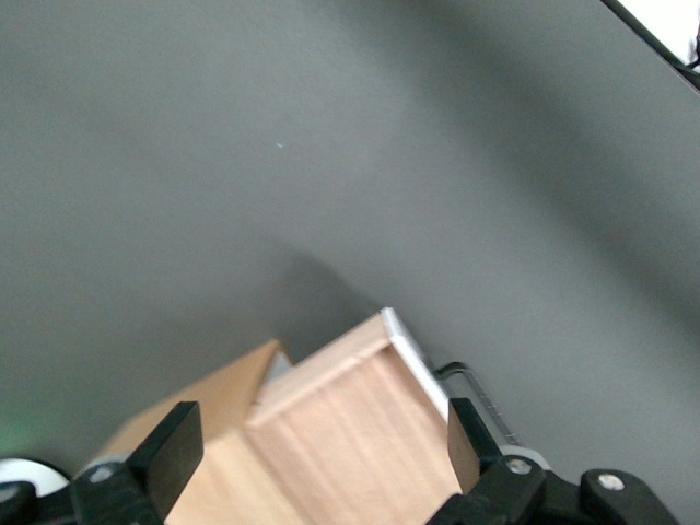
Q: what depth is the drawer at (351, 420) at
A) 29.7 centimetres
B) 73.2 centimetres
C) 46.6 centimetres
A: C
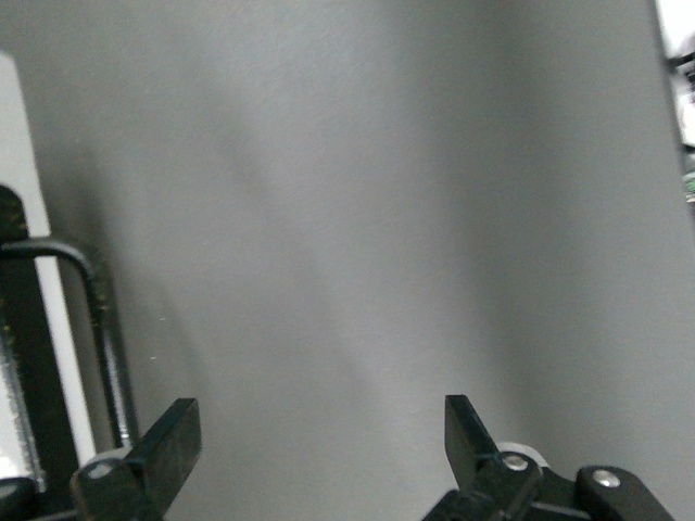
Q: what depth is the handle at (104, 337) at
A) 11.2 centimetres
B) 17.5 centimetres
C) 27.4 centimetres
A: B
